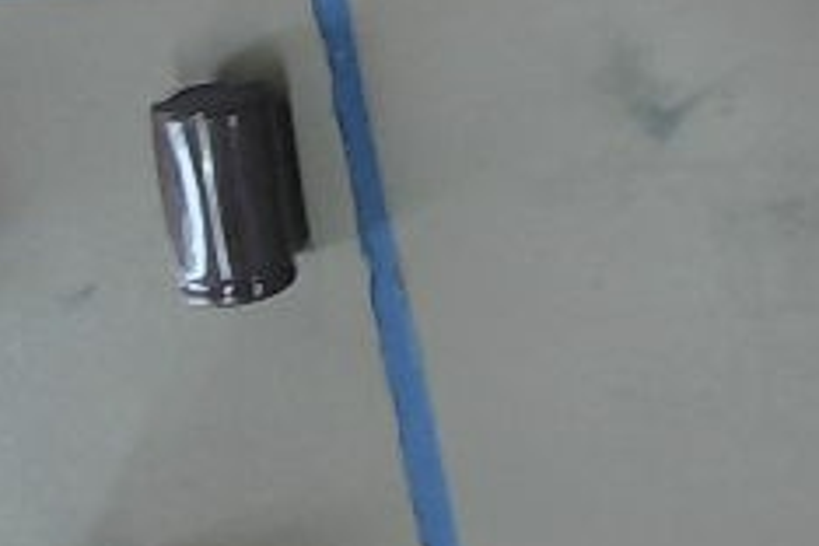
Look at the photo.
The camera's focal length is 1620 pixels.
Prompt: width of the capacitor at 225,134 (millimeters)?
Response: The estimated width of the capacitor at 225,134 is 33 millimeters.

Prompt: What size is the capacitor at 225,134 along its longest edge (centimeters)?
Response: At full length, the capacitor at 225,134 measures close to 5.6 centimeters.

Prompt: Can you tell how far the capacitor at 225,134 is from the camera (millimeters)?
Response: The capacitor at 225,134 has a depth from the camera of 393 millimeters.

